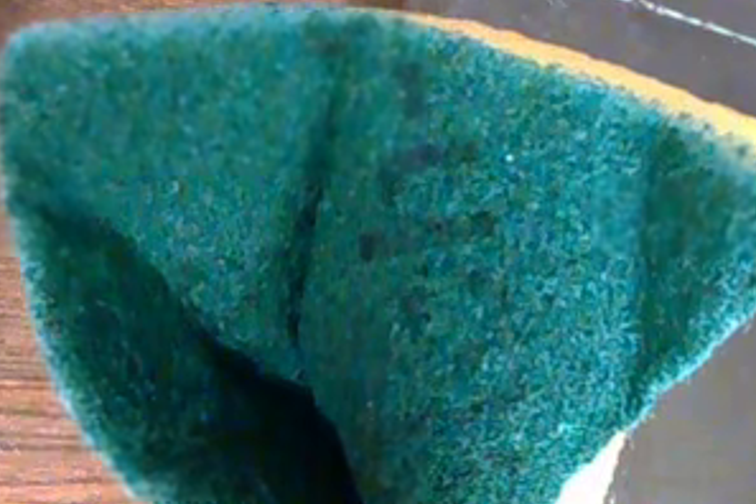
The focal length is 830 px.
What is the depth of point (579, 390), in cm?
7.7
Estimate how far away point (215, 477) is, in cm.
8.0
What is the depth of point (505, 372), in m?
0.076
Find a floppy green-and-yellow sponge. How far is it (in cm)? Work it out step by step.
Pixel: (406, 283)
Edge pixels: (151, 16), (607, 442)
Size in the image = √((607 − 151)² + (442 − 16)²) = 624 px
Physical size ≈ 5.9 cm
Distance from the camera = focal length × physical size / size in the image = 830 × 5.9 / 624 = 7.8 cm
